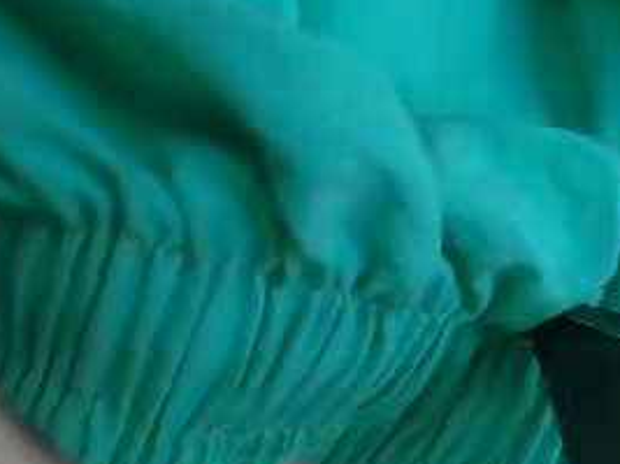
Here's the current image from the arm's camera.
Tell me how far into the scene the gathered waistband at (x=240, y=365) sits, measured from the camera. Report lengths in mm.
86 millimetres

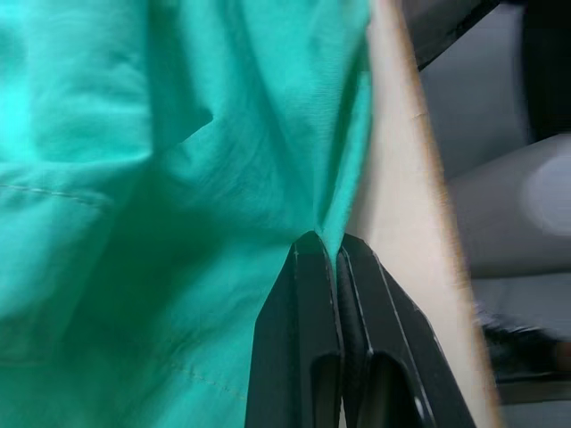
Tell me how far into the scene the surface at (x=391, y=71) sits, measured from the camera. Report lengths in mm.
109 millimetres

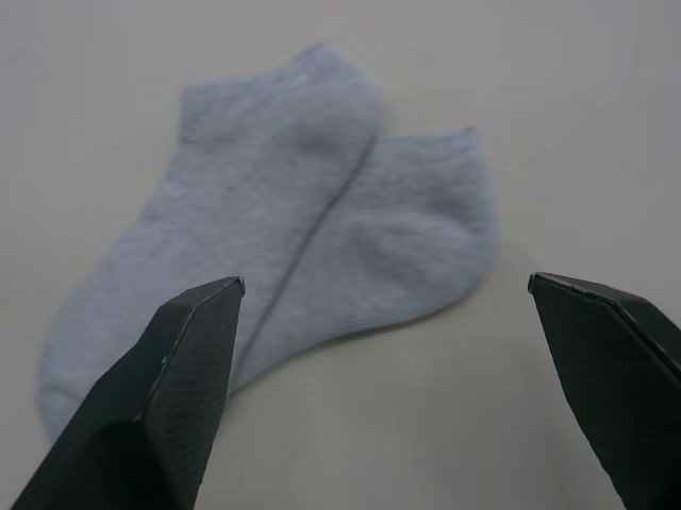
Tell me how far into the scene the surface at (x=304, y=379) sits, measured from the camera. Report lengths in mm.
127 millimetres

